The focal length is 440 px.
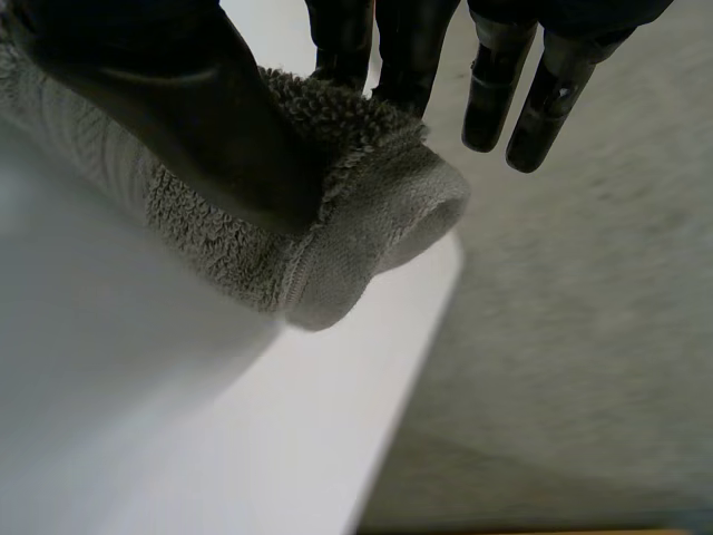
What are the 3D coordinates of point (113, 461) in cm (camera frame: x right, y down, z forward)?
(-13.8, 11.4, 25.1)

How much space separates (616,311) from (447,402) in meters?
0.34

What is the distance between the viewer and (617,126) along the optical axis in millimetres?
553

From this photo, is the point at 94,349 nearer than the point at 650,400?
Yes

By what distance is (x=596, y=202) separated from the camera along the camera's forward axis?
1.952 ft

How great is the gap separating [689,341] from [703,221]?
0.585ft

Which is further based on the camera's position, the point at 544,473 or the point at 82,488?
the point at 544,473

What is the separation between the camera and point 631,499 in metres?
0.75

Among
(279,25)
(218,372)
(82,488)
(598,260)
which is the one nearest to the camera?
(82,488)

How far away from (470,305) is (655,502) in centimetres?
45.9

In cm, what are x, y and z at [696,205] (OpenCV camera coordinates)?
(43.8, -7.4, 55.3)

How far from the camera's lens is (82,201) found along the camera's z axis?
256mm

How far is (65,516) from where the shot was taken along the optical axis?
23.1 cm

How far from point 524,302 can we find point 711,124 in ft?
1.06

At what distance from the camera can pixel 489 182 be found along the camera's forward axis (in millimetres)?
638

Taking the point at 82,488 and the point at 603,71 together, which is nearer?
the point at 82,488

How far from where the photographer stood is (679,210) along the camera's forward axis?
0.56 meters

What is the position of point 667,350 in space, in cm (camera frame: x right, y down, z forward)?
(45.9, 12.6, 63.2)

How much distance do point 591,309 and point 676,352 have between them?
0.427 ft

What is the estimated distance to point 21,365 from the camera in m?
0.22

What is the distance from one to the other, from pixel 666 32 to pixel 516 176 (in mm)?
227

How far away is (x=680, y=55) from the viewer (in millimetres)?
504

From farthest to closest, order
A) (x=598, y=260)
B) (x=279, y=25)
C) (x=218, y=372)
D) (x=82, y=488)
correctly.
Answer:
(x=598, y=260) > (x=279, y=25) > (x=218, y=372) > (x=82, y=488)
